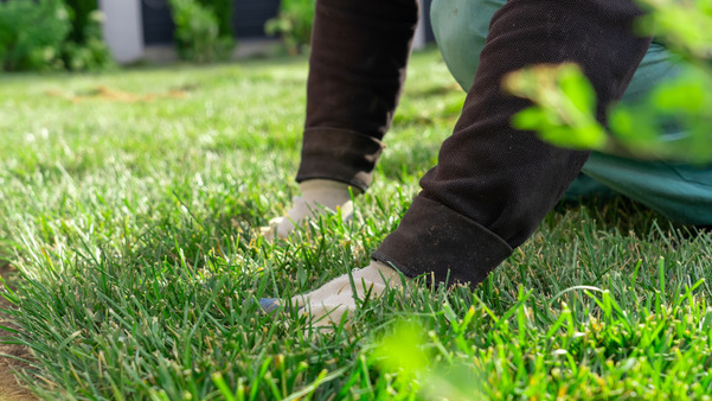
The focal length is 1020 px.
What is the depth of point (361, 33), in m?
1.154
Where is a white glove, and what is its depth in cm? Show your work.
Pixel: (341, 296)
Endpoints: (267, 311), (399, 273)
Span in the image = sqrt((399 - 267)^2 + (311 - 273)^2) = 137 px
Physical span ≈ 11.9 cm
Distance from the camera = focal length * physical span / span in the image = 1020 * 11.9 / 137 = 88.6 cm
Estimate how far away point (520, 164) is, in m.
0.836
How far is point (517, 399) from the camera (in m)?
0.716
